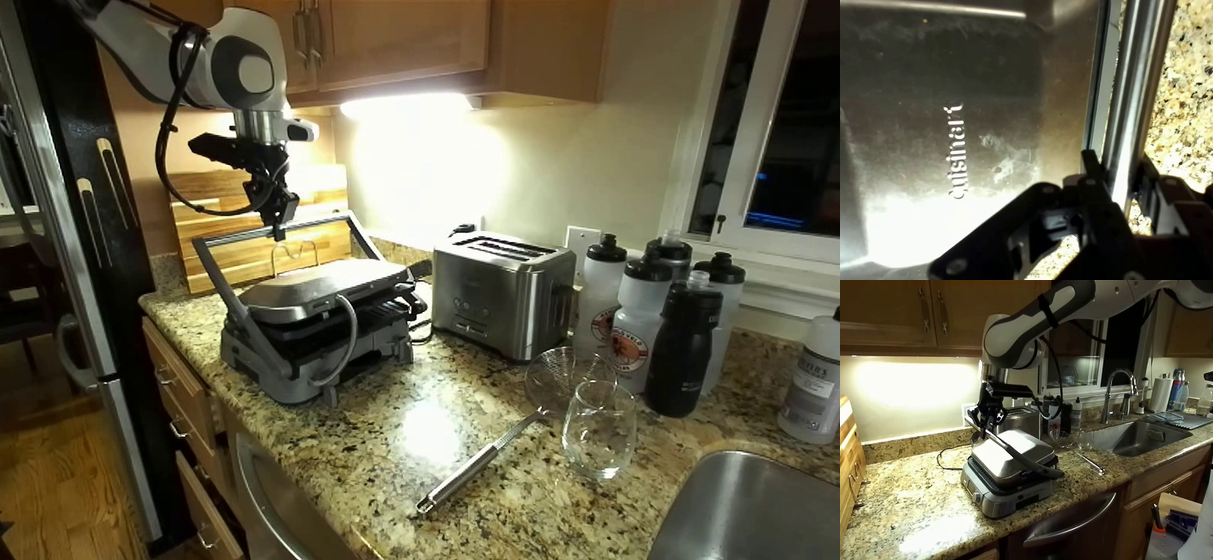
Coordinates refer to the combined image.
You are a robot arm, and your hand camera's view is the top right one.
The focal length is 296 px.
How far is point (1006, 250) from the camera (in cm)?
8.9
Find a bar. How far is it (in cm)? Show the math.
Position in the image: (1139, 81)
Opposite edges: (1111, 100), (1152, 109)
Size in pixels = sqrt((1152 - 1111)**2 + (109 - 100)**2) = 42 px
True size ~ 1.9 cm
Depth = focal length * true size / size in pixels = 296 * 1.9 / 42 = 13.4 cm
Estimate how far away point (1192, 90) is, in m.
0.417
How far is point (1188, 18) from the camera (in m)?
0.373
